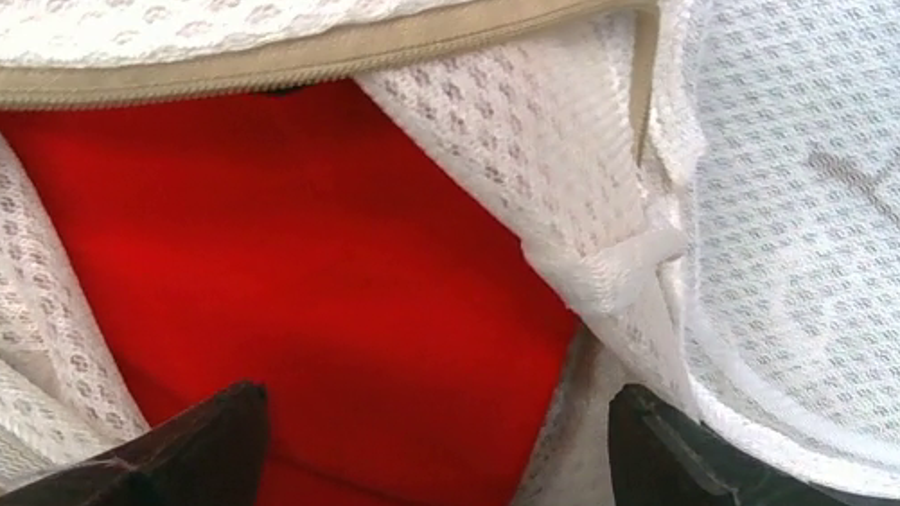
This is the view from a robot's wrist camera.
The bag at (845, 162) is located 4.2 in from the end effector's fingertips.
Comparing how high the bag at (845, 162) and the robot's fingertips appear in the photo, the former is higher.
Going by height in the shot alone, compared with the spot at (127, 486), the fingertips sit higher.
